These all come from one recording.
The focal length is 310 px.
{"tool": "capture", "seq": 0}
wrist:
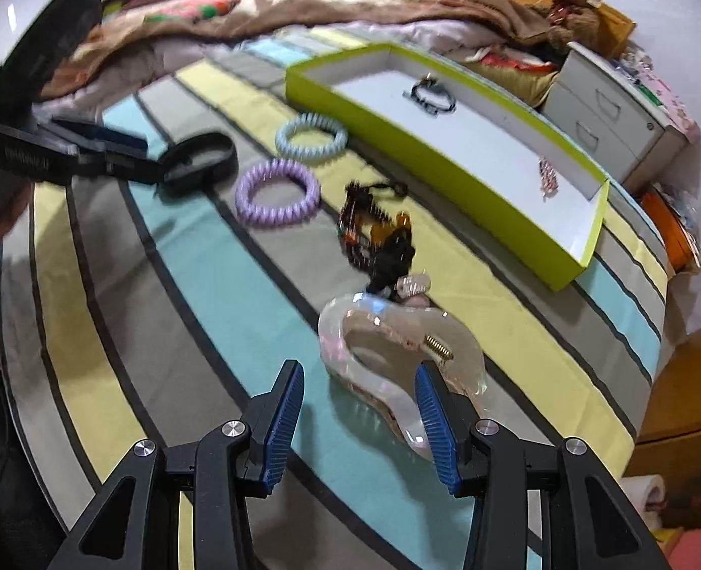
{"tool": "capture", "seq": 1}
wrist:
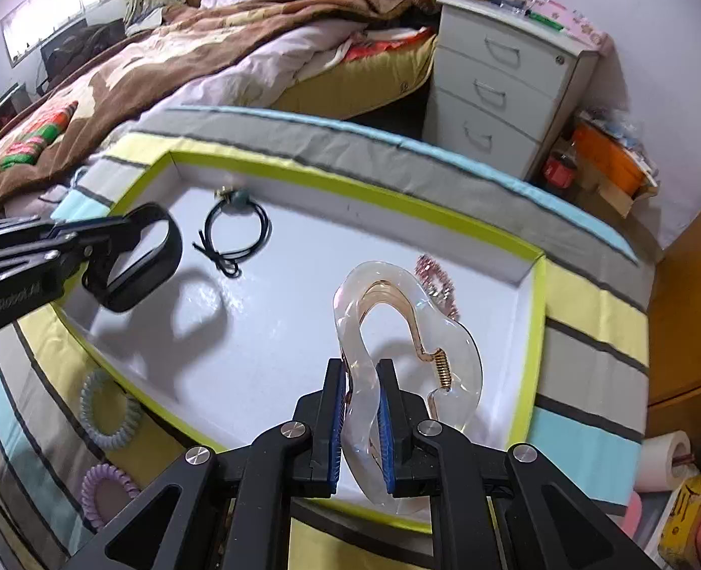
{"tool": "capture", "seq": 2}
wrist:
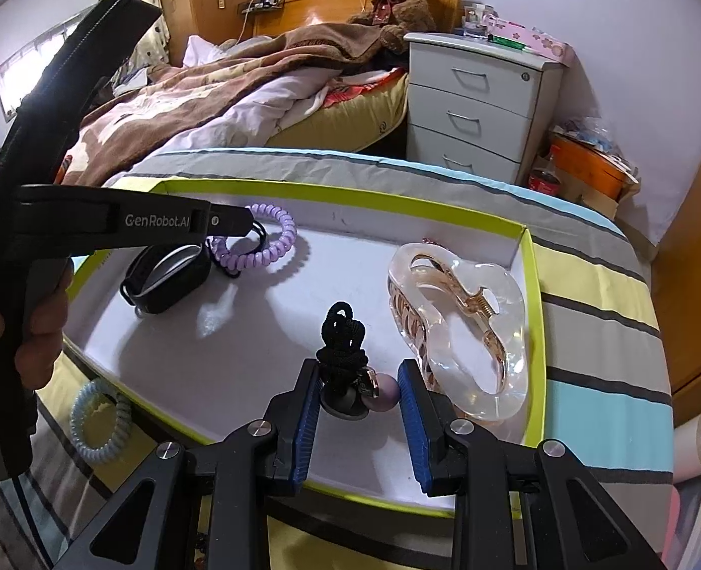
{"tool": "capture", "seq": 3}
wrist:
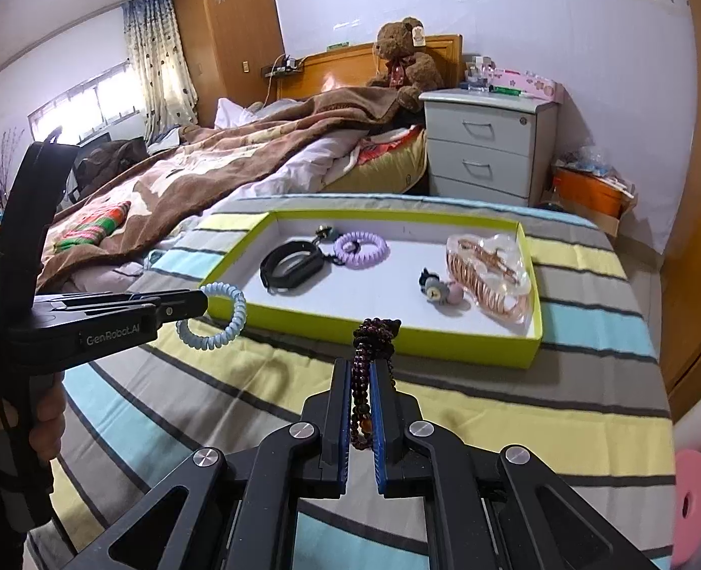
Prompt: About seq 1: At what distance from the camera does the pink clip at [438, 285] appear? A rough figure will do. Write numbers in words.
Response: one hundred seventy-one millimetres

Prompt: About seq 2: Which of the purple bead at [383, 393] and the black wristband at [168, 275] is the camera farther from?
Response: the black wristband

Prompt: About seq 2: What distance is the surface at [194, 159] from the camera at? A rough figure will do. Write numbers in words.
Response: three hundred seven millimetres

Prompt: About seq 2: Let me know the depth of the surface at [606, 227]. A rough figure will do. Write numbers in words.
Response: two hundred five millimetres

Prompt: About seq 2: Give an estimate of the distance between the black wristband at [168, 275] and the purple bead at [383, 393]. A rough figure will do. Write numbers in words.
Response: one hundred thirty-nine millimetres

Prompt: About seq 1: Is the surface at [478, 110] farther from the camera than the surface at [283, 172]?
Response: yes

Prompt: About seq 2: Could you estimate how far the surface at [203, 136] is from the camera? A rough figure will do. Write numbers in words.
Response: five hundred millimetres

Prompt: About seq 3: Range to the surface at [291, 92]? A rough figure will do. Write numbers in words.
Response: one thousand eight hundred seventy-four millimetres

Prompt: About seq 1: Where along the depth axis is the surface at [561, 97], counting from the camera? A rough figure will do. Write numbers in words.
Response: five hundred twenty millimetres

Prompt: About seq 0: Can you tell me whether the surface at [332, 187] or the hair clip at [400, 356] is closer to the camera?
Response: the hair clip at [400, 356]

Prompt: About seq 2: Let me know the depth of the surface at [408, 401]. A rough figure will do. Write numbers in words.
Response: ninety-six millimetres

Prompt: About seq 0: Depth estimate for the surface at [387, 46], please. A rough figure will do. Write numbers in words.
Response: two hundred seventy-three millimetres

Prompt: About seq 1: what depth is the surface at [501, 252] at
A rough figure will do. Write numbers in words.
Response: one hundred sixty-three millimetres

